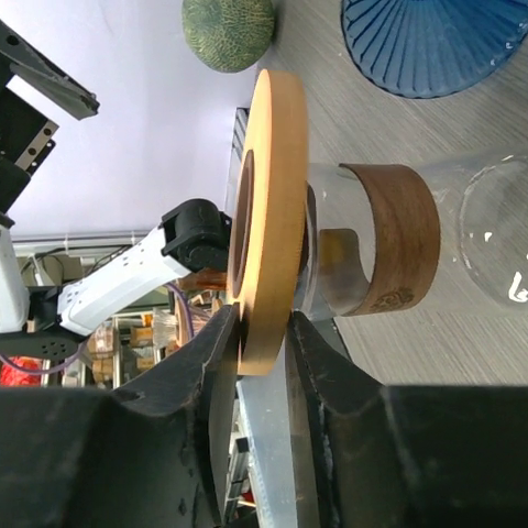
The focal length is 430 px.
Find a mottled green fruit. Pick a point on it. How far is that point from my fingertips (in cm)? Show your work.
Where the fingertips would meet: at (260, 315), depth ≈ 14.9 cm
Mottled green fruit: at (227, 32), depth ≈ 51.9 cm
Ahead = object depth - fingertip depth = 51.9 - 14.9 = 37.0 cm
Right of the fingertips ≈ -4.8 cm
Down from the fingertips ≈ -29.8 cm
Total distance = √(ahead² + right² + down²) = √(37.0² + (-4.8)² + (-29.8)²) = 47.8 cm
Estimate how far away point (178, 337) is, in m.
0.96
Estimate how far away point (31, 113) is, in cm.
33.8
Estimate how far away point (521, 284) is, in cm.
22.7
